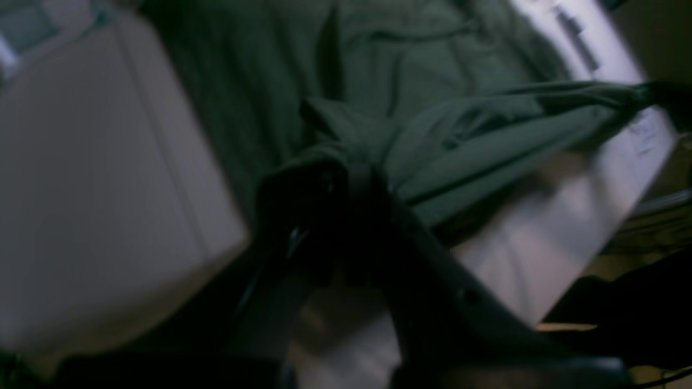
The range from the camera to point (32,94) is 0.15 m.
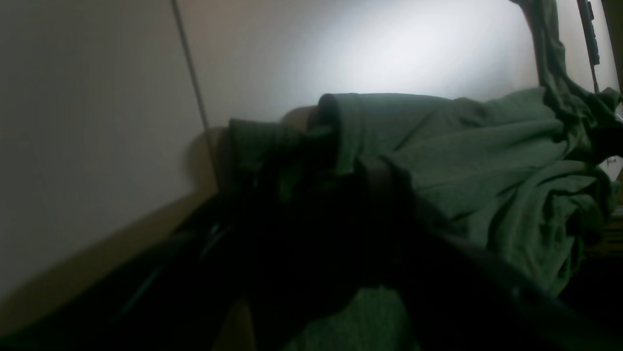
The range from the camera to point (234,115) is 0.12 m.
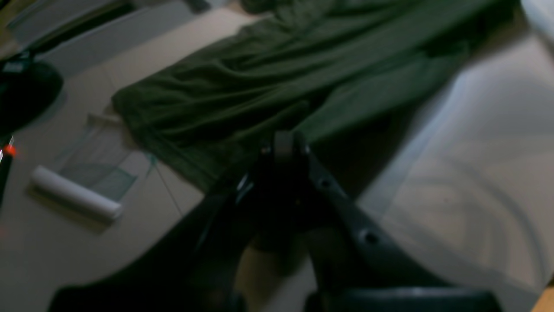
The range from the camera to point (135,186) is 0.25 m.
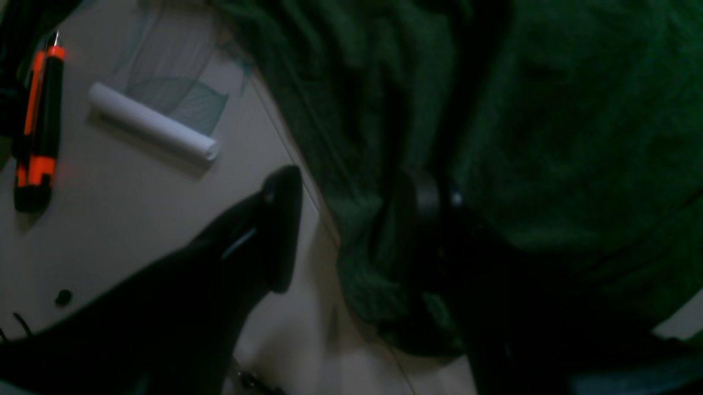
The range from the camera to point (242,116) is 0.21 m.
